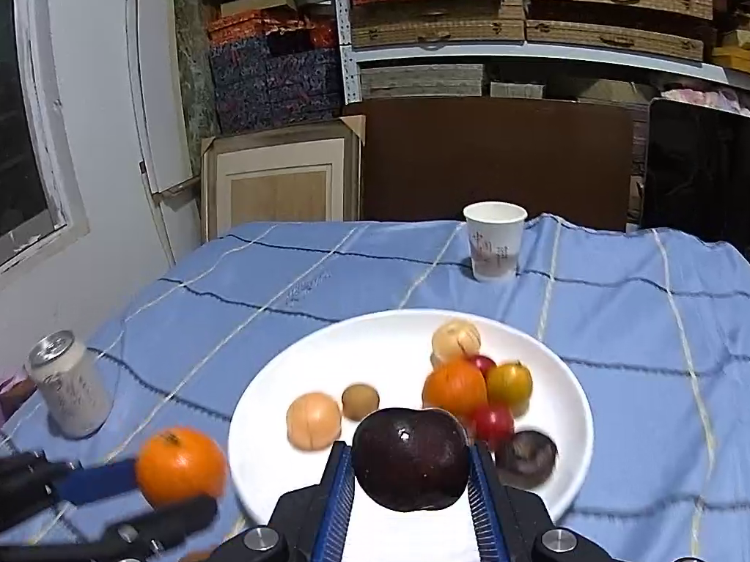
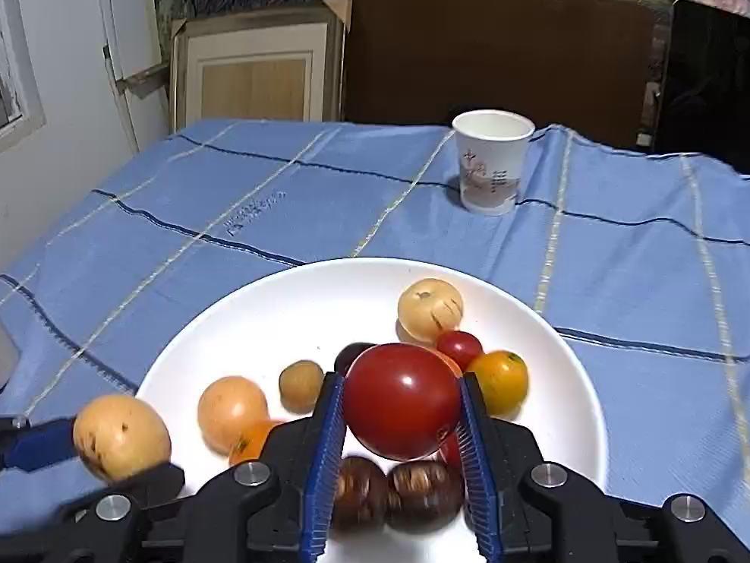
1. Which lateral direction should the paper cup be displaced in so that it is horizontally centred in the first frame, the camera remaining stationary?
left
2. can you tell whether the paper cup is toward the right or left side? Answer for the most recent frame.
right
